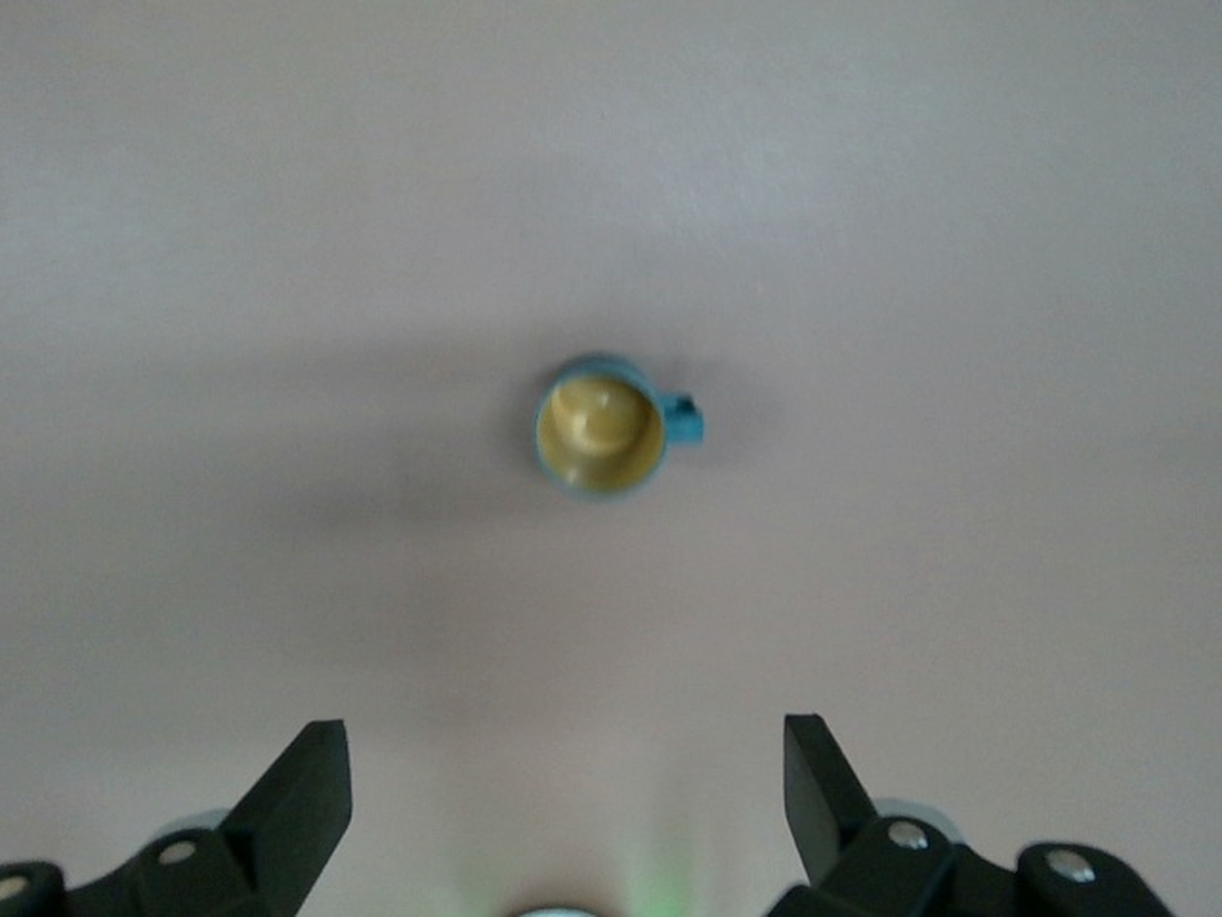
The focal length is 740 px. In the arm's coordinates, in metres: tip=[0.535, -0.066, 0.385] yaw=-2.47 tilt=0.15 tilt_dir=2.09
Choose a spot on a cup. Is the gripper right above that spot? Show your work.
Cup: at (608, 428)
Where the gripper would land: (606, 408)
Gap right in the picture ~ 0.001 m
Gap up in the picture ~ -0.015 m
Picture right, in the arm's axes = (cos(yaw), sin(yaw)) = (cos(-2.47), sin(-2.47)) = (-0.783, -0.622)
Picture up, in the arm's axes = (-sin(yaw), cos(yaw)) = (0.622, -0.783)
Move = gap right * picture right + gap up * picture up = 0.001 * (-0.783, -0.622) + (-0.015) * (0.622, -0.783) = (-0.010, 0.011) m
Goal = tip + move = (0.535, -0.066) + (-0.010, 0.011) = (0.525, -0.055) m
Length of the move = sqrt((-0.010)**2 + 0.011**2) = 0.015 m
Lined up (within 0.02 m)? 0.015 < 0.02, so yes
